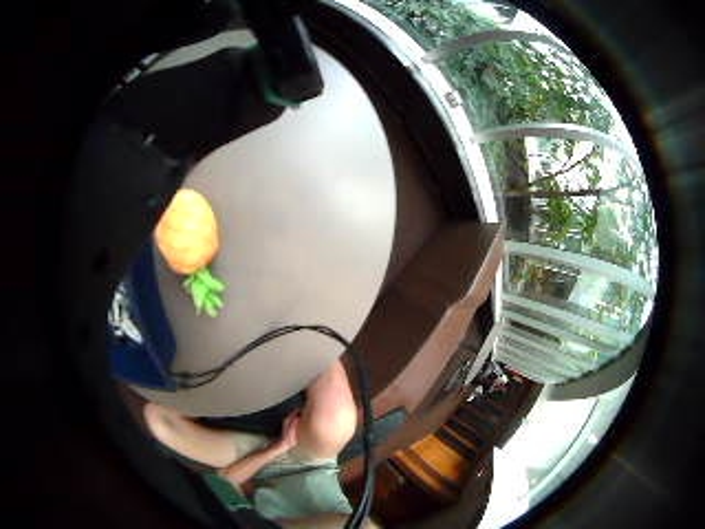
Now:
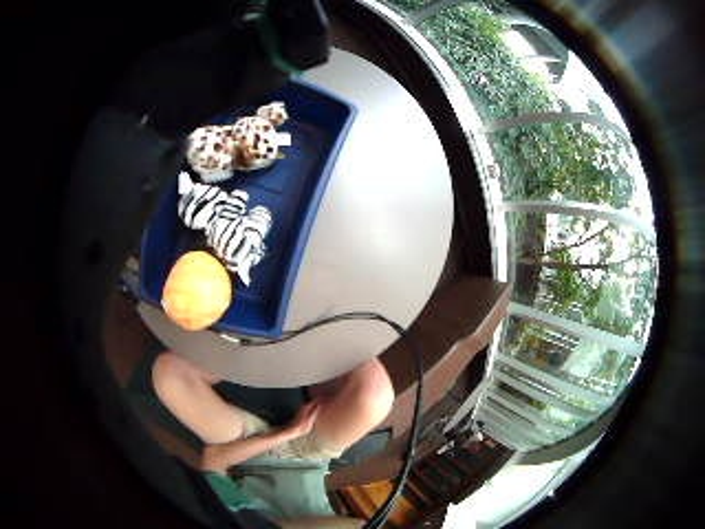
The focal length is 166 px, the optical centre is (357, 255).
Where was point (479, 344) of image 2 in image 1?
[477, 300]
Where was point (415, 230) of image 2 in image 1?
[324, 198]
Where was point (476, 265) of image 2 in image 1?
[460, 209]
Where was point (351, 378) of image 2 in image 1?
[307, 395]
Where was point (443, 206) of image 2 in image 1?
[370, 148]
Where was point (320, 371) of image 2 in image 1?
[272, 395]
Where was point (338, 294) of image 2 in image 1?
[240, 320]
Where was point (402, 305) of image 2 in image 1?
[342, 303]
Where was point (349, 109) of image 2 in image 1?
out of view
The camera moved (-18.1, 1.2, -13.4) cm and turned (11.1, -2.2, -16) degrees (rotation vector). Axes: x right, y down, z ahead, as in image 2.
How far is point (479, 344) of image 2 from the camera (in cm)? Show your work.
Match in image 1: (477, 300)
Lens distortion: too large to triangulate
Depth ≈ 82.8 cm
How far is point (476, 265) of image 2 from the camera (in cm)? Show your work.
Match in image 1: (460, 209)
Lens distortion: too large to triangulate
Depth ≈ 136.7 cm
